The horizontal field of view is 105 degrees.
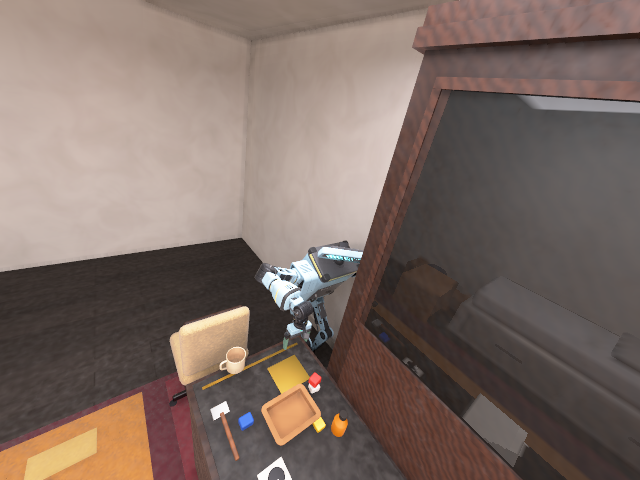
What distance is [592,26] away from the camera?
1.553 feet

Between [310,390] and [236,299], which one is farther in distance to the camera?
[236,299]

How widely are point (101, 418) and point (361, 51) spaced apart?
10.161 feet

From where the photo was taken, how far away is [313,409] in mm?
1193

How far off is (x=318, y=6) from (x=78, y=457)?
3.198 meters

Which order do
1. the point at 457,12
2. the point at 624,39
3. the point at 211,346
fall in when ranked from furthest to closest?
the point at 211,346, the point at 457,12, the point at 624,39

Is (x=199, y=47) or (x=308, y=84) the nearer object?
(x=308, y=84)

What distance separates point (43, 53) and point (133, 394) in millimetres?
2938

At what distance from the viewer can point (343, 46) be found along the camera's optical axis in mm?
1860

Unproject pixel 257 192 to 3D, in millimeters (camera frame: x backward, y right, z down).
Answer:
(-3413, -874, -664)

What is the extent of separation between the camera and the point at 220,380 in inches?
49.54

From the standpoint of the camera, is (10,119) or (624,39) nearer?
(624,39)

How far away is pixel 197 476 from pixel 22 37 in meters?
3.569

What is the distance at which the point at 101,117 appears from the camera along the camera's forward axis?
2.488m

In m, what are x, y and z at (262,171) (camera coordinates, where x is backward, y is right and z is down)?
(-3.203, -0.754, -0.899)

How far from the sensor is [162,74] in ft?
8.569

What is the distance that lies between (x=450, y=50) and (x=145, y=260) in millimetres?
3698

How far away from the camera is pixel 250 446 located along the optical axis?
1.044 meters

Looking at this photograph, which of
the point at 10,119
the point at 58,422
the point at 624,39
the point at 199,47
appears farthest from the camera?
the point at 199,47

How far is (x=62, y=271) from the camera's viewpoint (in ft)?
8.974

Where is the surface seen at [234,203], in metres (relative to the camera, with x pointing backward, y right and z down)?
(-3.784, -1.325, -0.566)

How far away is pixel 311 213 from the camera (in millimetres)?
2490

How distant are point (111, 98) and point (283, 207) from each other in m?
2.020
